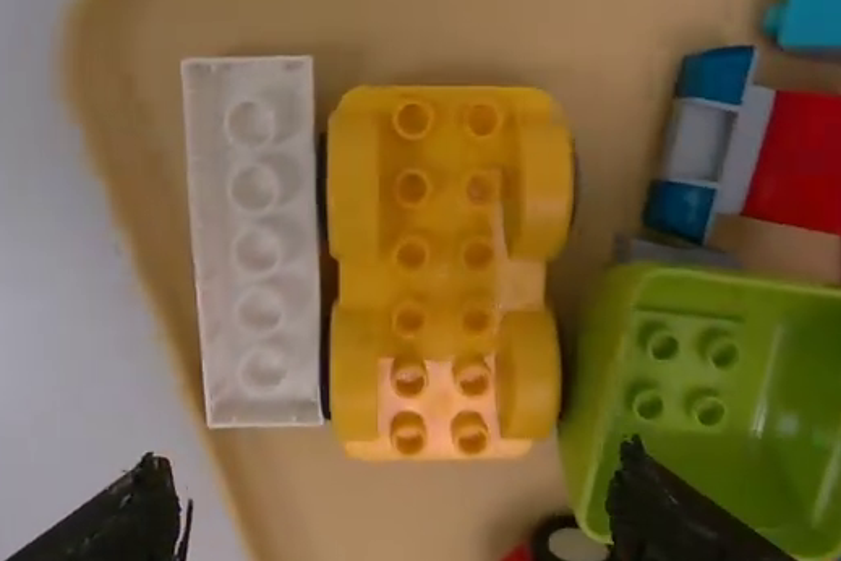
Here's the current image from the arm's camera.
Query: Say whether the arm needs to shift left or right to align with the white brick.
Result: left
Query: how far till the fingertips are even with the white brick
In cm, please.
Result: 7.9 centimetres
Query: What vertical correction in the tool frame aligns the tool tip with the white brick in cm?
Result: up: 0.6 centimetres
